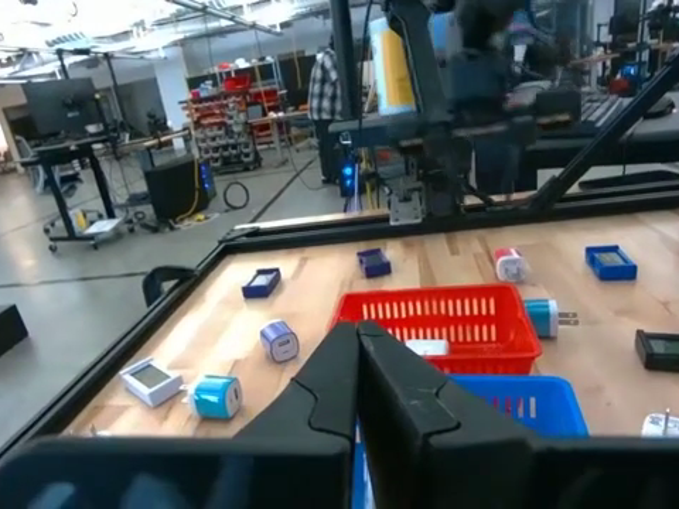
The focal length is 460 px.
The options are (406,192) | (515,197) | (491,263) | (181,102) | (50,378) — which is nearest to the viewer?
(491,263)

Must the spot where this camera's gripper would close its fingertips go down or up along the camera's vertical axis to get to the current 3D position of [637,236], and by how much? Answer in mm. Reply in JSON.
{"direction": "up", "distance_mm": 42}

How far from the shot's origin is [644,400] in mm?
331

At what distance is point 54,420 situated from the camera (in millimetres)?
382

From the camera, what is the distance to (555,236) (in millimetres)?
637

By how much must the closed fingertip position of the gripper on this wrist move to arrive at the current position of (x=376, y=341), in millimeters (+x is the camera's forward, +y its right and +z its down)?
(-19, 3, -3)

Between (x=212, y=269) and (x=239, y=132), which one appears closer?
(x=212, y=269)

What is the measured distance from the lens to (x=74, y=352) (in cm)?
224.4

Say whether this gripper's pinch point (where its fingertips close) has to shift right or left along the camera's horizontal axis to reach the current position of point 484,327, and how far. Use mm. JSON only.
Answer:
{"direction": "right", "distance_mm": 124}

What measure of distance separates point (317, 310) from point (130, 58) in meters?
5.093

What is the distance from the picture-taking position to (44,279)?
333.8 centimetres

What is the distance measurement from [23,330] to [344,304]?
9.245ft

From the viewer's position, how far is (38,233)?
4.564 m

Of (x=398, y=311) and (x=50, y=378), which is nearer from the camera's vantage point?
(x=398, y=311)

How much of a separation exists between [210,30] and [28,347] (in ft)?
11.930

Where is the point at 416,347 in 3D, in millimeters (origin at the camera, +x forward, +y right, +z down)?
(385, 64, 77)

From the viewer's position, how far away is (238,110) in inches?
189.61

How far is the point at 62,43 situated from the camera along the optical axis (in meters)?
4.451

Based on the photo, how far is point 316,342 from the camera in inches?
18.33

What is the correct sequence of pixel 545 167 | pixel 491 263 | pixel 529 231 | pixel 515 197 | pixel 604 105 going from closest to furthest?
pixel 491 263
pixel 529 231
pixel 515 197
pixel 545 167
pixel 604 105

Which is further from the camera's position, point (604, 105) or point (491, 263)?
point (604, 105)

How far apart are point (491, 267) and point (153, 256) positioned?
3270 millimetres

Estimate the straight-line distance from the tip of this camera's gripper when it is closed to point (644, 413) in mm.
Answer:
305

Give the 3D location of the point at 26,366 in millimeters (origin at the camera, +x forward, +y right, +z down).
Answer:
(2172, -1561, 560)

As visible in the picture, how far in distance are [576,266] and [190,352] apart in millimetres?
449

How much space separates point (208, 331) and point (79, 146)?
140.42 inches

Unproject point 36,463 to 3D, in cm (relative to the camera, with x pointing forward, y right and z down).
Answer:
(3.3, -2.3, 1.6)
